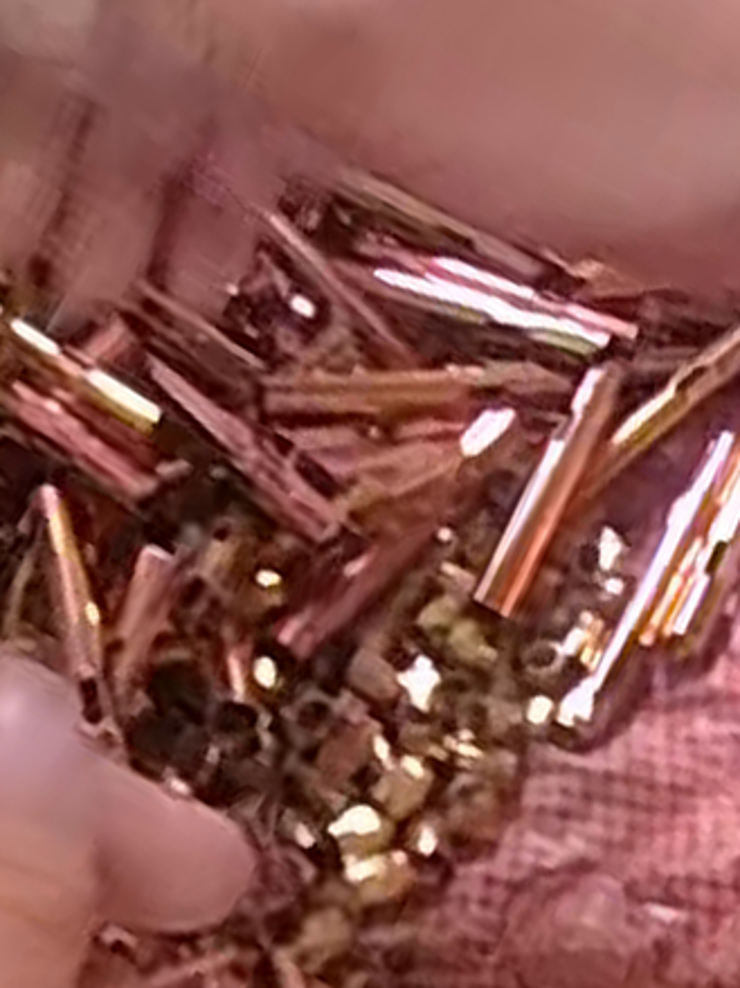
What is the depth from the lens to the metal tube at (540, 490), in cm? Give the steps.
Edge pixels: (613, 361), (488, 612)
True span across the line of sight: about 4.8 cm
Span in pixels = sqrt((613 - 488)^2 + (612 - 361)^2) = 280 px
Focal length: about 1800 px
Distance = focal length * true span / span in pixels = 1800 * 4.8 / 280 = 30.9 cm
